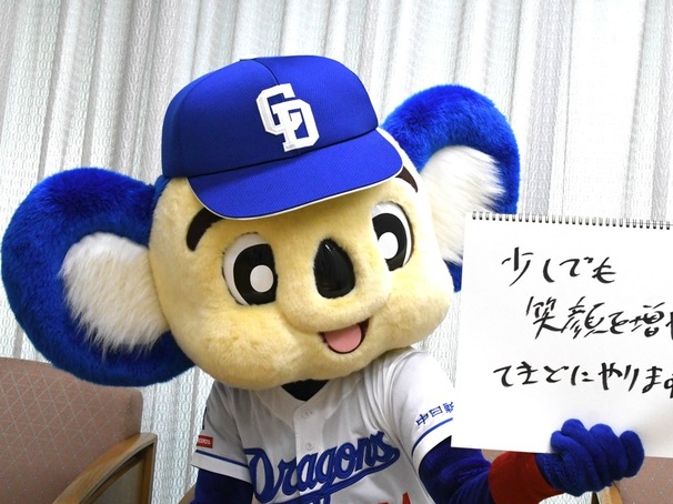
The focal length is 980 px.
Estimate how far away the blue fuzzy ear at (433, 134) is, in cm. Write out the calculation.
Edge pixels: (382, 124), (519, 195)
Real size ~ 25.7 cm
Apparent size = sqrt((519 - 382)**2 + (195 - 124)**2) = 154 px
Distance = focal length * real size / apparent size = 980 * 25.7 / 154 = 163.5 cm
